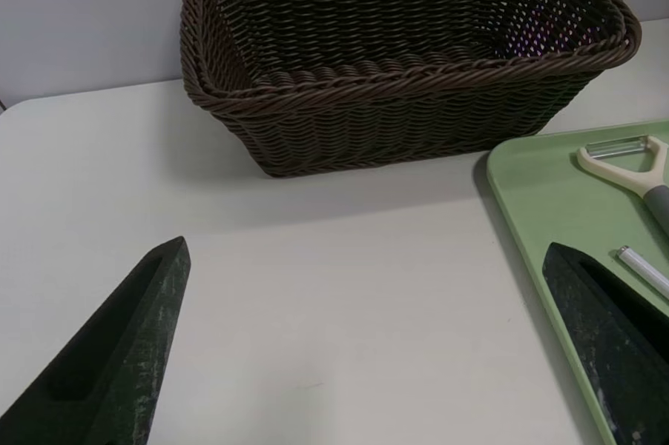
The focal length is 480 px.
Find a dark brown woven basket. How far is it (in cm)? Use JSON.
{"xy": [346, 84], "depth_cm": 28.9}
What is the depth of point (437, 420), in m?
0.266
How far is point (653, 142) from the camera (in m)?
0.367
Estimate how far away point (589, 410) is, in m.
0.263
